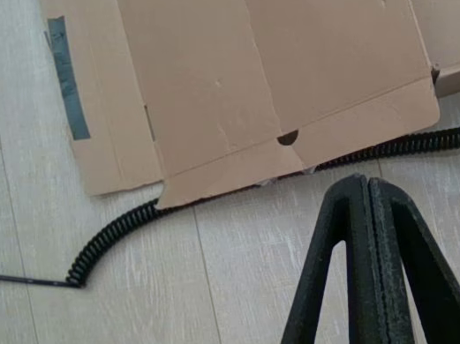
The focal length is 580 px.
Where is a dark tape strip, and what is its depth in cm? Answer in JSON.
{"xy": [58, 39], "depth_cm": 67.2}
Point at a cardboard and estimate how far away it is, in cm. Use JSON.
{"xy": [239, 52], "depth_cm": 60.7}
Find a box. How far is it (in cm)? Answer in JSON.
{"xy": [247, 11], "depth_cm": 59.9}
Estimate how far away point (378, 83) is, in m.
0.53
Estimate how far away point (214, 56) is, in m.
0.62
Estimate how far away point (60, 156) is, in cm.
67.2
